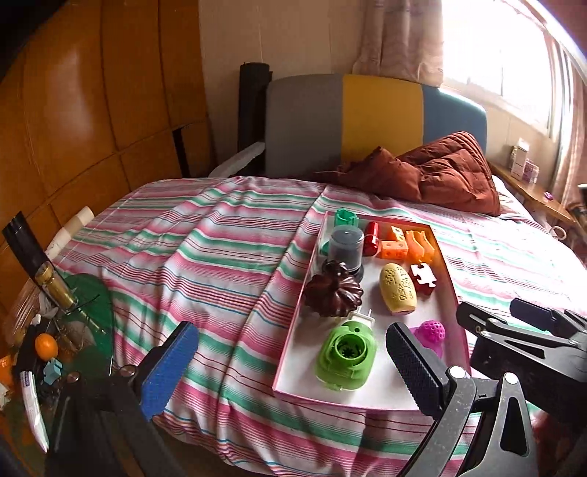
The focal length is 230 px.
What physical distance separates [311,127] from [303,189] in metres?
0.604

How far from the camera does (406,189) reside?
445mm

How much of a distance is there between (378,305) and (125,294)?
1.202ft

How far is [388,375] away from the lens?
0.189 m

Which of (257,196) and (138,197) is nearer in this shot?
(257,196)

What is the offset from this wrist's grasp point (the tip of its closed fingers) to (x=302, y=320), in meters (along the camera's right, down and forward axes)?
(0.012, 0.038, 0.120)

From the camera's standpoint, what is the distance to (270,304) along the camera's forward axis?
27.0 cm

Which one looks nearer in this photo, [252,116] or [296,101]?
[296,101]

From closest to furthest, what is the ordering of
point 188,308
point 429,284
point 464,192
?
point 429,284 < point 188,308 < point 464,192

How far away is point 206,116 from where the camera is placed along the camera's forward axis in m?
1.197

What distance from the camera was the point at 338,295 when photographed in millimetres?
228

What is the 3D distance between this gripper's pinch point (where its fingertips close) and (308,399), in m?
0.085

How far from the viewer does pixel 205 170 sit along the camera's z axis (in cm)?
132.0

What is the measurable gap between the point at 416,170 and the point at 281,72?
1025mm

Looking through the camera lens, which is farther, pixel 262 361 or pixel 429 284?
pixel 429 284

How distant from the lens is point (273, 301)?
274 millimetres

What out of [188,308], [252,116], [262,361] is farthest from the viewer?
[252,116]

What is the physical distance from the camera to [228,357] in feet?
0.713

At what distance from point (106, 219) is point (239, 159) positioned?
0.559 metres

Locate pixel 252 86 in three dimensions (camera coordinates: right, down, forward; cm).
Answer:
(-20.4, -89.9, 93.2)

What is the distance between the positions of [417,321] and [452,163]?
55.1 cm

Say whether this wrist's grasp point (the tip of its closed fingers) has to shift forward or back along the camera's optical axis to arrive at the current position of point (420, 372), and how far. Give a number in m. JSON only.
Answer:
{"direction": "back", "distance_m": 0.059}

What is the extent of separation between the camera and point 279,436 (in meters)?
0.155

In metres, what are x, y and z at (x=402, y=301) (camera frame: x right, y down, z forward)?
(0.126, 0.051, 0.230)

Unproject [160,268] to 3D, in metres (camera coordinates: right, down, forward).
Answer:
(-0.213, 0.020, 0.322)

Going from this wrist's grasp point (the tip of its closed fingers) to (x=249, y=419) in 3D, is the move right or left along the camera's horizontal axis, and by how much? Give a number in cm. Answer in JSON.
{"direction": "left", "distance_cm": 3.9}

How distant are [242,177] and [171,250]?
0.327 m
